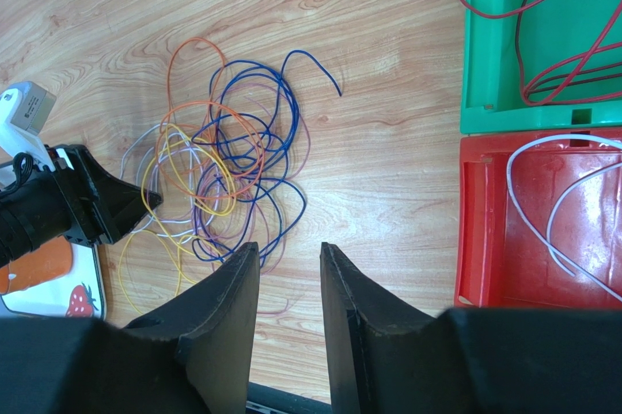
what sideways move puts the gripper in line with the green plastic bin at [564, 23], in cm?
16.4 right
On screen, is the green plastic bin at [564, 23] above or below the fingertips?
Above
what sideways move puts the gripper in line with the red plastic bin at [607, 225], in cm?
19.0 right
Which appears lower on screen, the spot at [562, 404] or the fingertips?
The spot at [562, 404]
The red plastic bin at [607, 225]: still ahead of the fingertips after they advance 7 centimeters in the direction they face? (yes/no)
No
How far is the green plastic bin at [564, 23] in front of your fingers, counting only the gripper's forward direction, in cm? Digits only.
14.2
